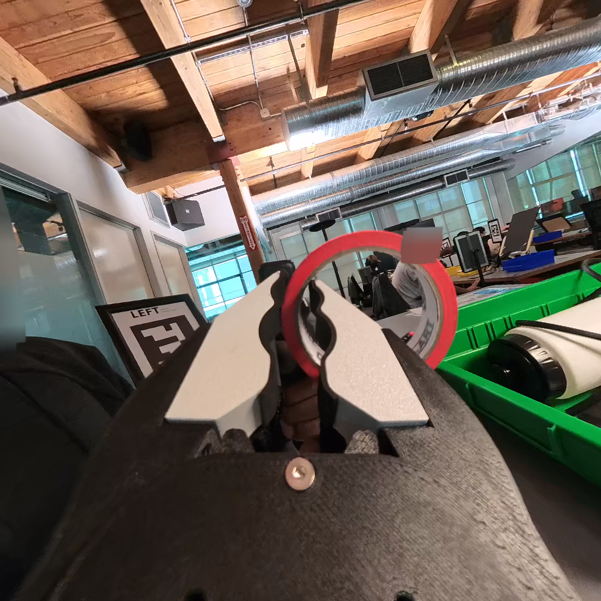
1. what is distance of the surface at column 484, row 125 to the camera
4.72 m
2. Which of the surface at column 306, row 300 and the surface at column 424, row 69 is at the greater distance from the camera?
The surface at column 424, row 69
3. Is it the surface at column 564, row 59 or the surface at column 537, row 361 that's closer to the camera?
The surface at column 537, row 361
4. Next, the distance between the surface at column 537, row 361 and the surface at column 271, row 196.
4.80 m
5. The surface at column 184, row 279 — depth?
4.18 m
6. Any idea how far the surface at column 184, row 279 is from the surface at column 484, row 125?
6.13 m
